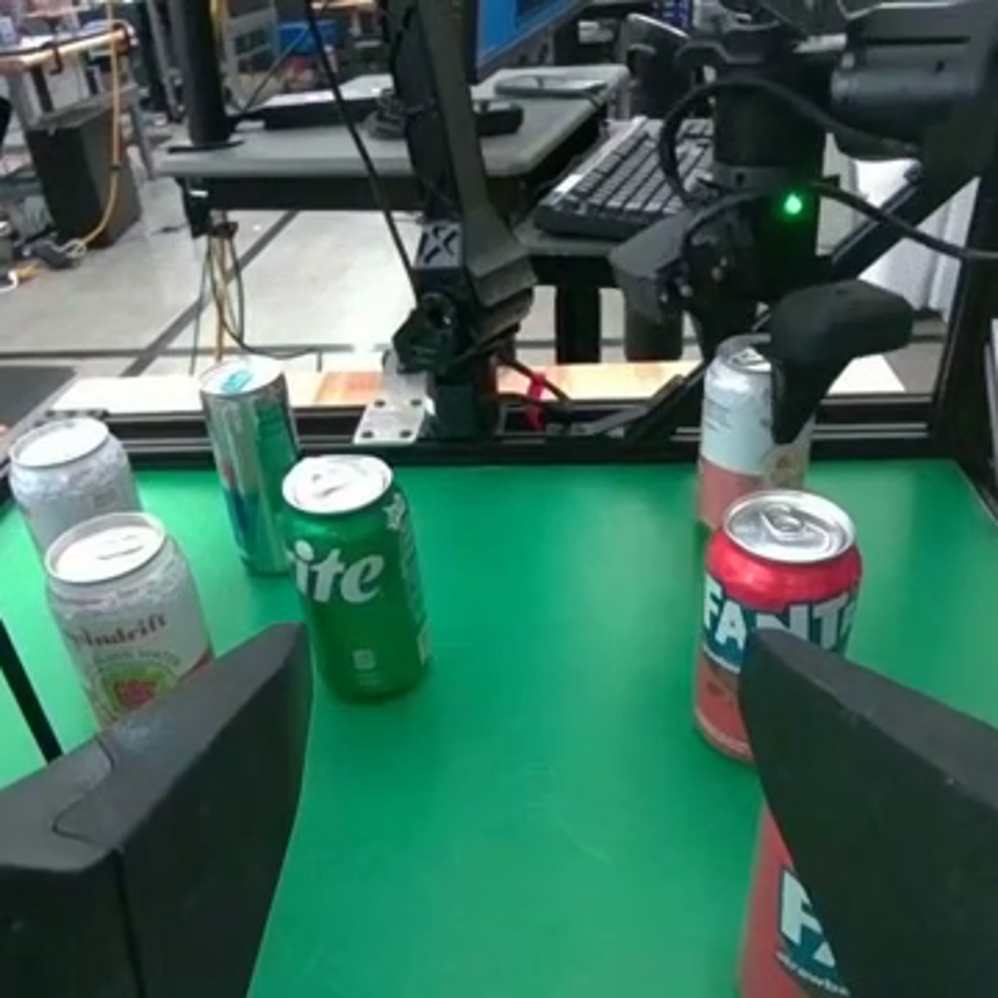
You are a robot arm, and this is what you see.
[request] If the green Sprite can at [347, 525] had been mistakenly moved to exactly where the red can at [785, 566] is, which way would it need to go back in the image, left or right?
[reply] left
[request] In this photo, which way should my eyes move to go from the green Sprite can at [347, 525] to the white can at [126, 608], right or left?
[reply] left
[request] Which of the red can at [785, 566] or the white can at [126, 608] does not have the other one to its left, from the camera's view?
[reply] the white can
